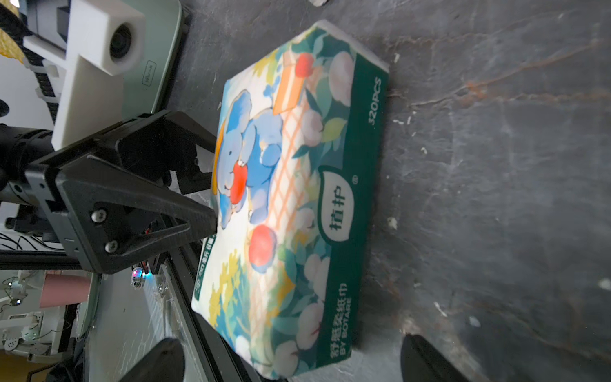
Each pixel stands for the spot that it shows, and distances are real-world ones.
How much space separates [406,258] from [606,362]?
64 mm

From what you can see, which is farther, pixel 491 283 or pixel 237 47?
pixel 237 47

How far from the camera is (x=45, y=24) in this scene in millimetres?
132

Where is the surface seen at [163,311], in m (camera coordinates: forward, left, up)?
(0.325, 0.175, -0.137)

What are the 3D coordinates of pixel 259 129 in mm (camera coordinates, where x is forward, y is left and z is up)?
(130, 22, 27)

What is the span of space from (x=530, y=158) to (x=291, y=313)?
105 millimetres

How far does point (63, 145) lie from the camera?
159mm

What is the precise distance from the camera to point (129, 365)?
1.299 ft

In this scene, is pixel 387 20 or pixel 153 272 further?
pixel 153 272

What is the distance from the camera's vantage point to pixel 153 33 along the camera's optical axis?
1.420 feet

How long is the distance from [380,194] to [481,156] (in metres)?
0.047

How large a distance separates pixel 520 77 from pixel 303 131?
0.086 m

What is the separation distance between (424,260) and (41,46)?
0.713 feet

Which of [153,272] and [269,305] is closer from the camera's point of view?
[269,305]

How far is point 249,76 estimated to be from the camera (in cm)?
14.8

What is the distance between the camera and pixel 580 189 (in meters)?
0.094

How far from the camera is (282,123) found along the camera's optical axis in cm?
11.9

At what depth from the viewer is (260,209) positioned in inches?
4.71

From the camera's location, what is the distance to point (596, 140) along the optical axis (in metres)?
0.093

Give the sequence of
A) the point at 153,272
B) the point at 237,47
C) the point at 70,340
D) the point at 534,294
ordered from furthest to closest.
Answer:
1. the point at 70,340
2. the point at 153,272
3. the point at 237,47
4. the point at 534,294

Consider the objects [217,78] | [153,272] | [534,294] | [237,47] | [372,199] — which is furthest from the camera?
[153,272]

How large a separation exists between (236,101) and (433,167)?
0.356ft

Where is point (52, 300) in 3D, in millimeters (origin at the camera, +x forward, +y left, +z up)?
(659, 644, -261)
